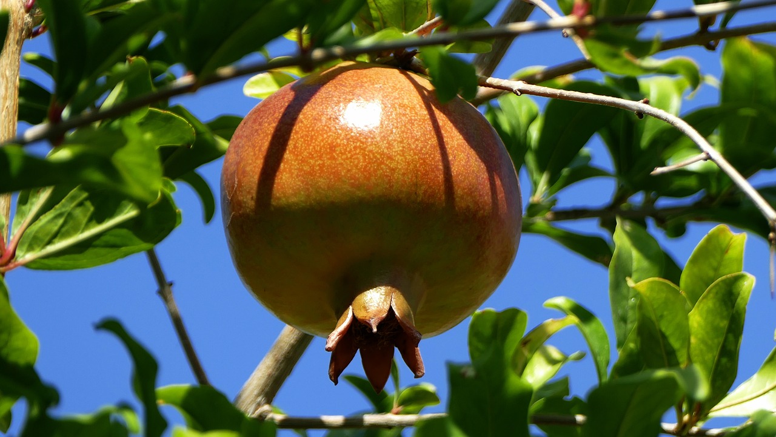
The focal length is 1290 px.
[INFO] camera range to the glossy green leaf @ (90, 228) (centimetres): 41.4
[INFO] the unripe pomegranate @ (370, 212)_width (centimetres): 8.4
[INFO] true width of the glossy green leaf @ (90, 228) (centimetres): 2.5
